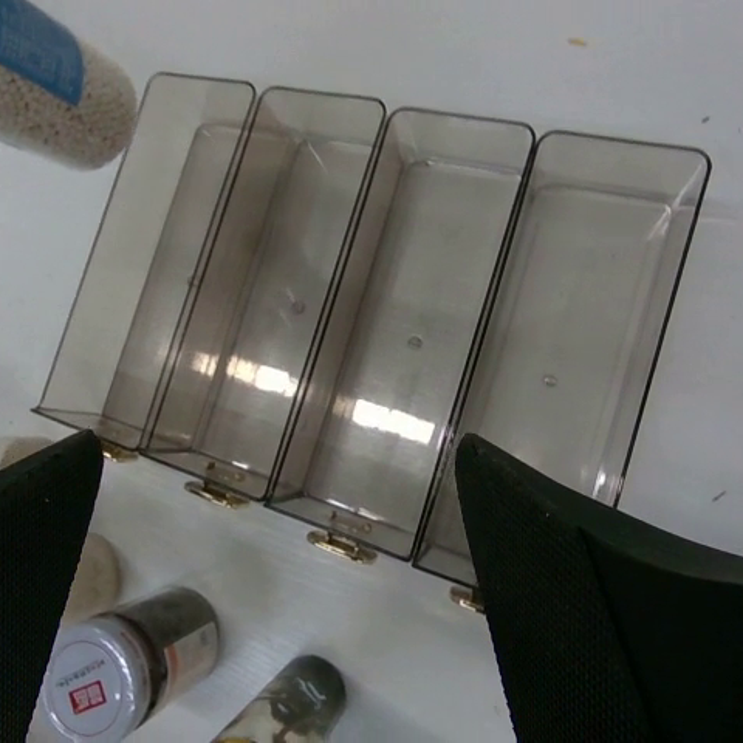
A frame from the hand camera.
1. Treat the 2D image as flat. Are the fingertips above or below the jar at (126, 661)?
above
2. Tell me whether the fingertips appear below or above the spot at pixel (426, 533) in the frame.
above
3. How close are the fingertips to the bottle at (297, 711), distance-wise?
approx. 21.6 centimeters
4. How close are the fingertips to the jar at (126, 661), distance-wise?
approx. 20.7 centimeters
